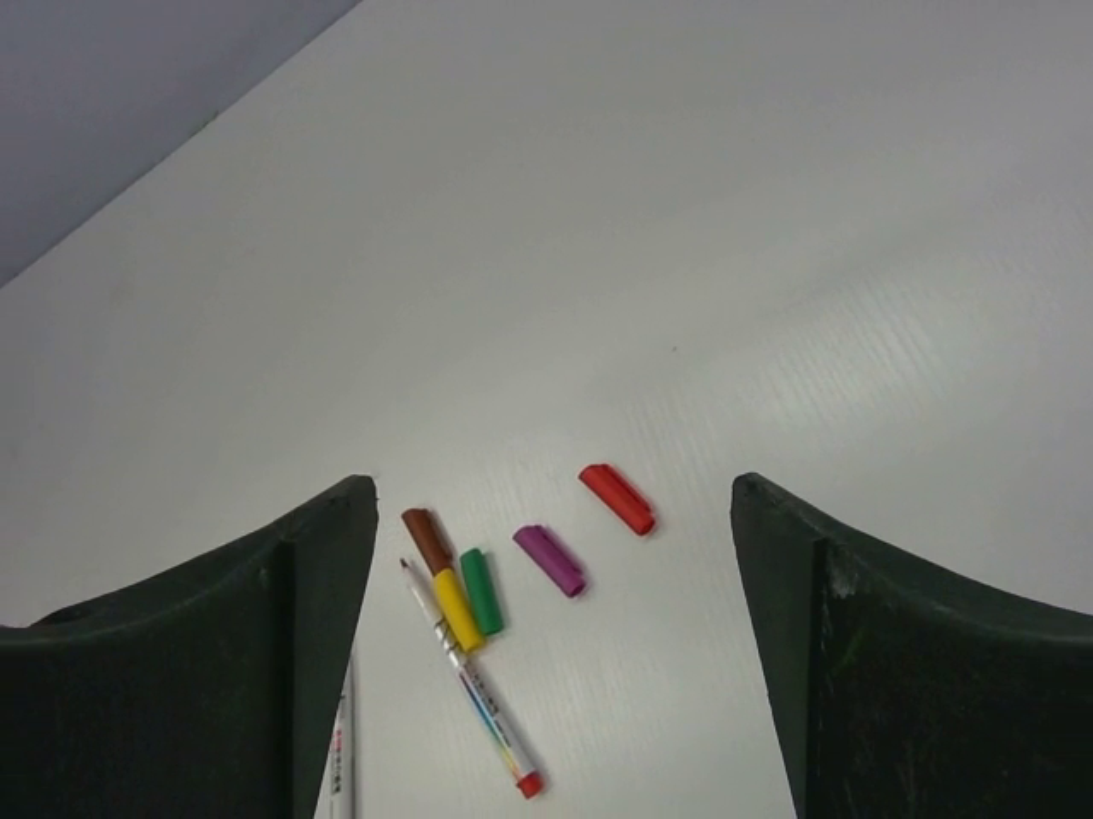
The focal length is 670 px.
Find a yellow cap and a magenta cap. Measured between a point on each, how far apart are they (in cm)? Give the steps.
Yellow cap: pixel (446, 584), depth ≈ 33.9 cm
Magenta cap: pixel (533, 538), depth ≈ 32.3 cm
Offset across the image ≈ 5.2 cm
Depth offset = 33.9 - 32.3 = 1.6 cm
Distance = √(offset across the image² + depth offset²) = √(5.2² + 1.6²) = 5.4 cm
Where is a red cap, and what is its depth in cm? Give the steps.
Pixel: (602, 478)
Edges: (589, 466), (652, 528)
Size in pixels = √((652 - 589)² + (528 - 466)²) = 88 px
Physical size ≈ 4.2 cm
Distance from the camera = focal length × physical size / size in pixels = 670 × 4.2 / 88 = 32.0 cm
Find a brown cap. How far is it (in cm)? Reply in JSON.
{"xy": [419, 519], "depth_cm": 35.7}
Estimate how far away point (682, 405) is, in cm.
31.7
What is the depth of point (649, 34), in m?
0.387
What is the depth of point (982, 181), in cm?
28.2
